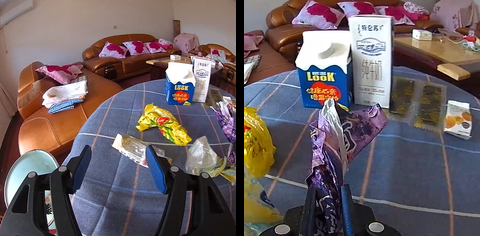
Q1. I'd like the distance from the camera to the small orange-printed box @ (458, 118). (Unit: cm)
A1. Approximately 24.4 cm

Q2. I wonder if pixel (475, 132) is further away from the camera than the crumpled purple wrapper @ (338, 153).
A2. Yes

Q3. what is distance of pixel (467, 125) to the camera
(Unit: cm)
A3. Approximately 23.4 cm

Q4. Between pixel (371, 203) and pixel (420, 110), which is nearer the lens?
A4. Pixel (371, 203)

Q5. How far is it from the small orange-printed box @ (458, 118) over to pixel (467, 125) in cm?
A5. Approximately 1.5 cm

